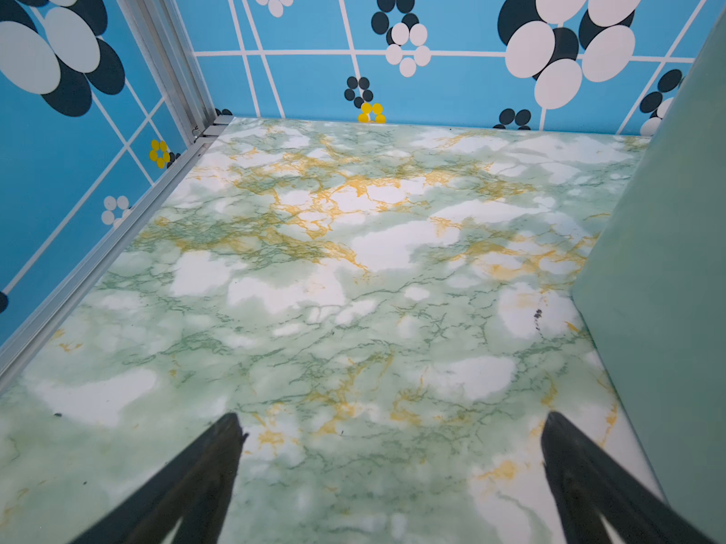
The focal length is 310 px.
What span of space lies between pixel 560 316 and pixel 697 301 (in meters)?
0.088

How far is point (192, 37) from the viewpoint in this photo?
1.239 feet

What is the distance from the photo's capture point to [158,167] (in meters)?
0.400

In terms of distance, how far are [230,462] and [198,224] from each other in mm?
228

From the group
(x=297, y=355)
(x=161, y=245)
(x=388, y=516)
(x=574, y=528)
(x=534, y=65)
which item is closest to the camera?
(x=574, y=528)

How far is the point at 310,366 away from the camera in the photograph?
19.4 centimetres

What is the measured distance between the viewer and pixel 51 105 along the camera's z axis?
28.3 cm

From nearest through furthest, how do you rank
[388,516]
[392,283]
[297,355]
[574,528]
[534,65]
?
[574,528] < [388,516] < [297,355] < [392,283] < [534,65]

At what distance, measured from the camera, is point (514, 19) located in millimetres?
316

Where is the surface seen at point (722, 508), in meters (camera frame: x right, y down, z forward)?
(0.144, 0.089, 0.116)

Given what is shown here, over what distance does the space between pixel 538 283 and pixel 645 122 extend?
0.347m

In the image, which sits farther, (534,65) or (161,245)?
(534,65)

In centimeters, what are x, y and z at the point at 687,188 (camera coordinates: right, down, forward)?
(13.5, -3.2, 11.3)

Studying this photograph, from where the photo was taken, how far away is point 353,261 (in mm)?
243

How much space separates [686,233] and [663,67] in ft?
1.223

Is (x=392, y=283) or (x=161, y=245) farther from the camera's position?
(x=161, y=245)

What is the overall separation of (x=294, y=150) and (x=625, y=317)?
326 millimetres

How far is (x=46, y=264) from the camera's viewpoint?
0.295 meters

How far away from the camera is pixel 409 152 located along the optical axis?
33.5 centimetres

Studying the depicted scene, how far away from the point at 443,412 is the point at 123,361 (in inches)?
7.67

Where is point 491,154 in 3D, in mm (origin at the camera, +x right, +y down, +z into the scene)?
(145, -123, 325)

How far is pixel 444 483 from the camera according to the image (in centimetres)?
15.3
